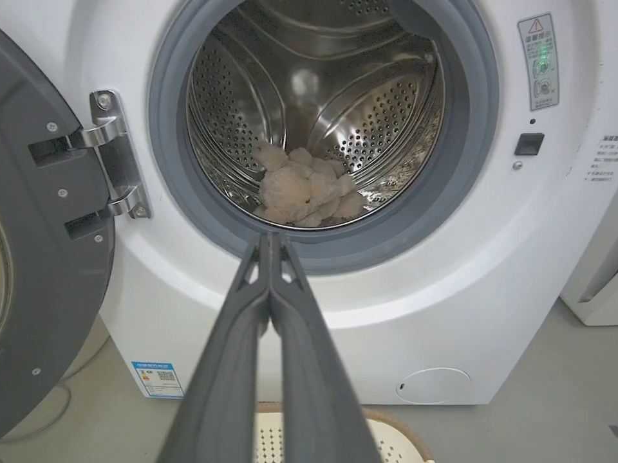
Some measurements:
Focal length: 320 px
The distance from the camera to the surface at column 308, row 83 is fifty-nine centimetres.
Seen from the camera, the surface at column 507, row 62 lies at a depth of twenty-eight centimetres.
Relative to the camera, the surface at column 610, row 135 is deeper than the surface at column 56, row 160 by six centimetres.
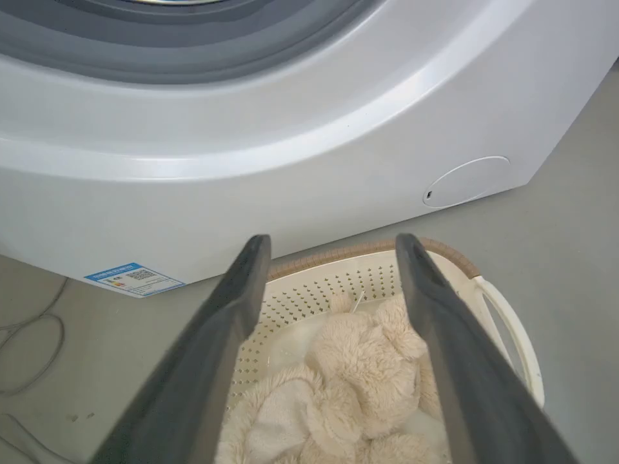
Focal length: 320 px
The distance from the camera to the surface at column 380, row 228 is forty-seven centimetres.
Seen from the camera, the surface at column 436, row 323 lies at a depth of seven centimetres.
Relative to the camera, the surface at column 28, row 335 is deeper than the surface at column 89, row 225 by twenty-five centimetres.
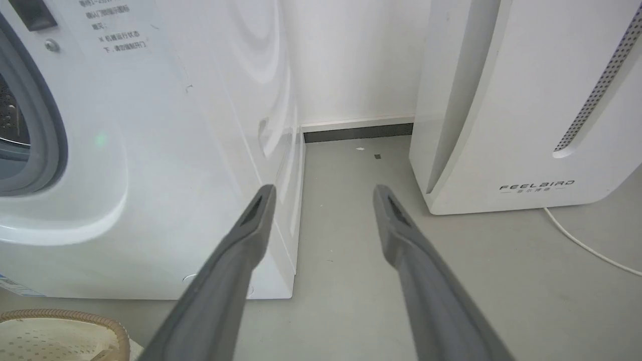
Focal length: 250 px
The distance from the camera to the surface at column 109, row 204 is twenty-nine centimetres.
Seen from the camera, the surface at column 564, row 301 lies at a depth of forty-one centimetres.
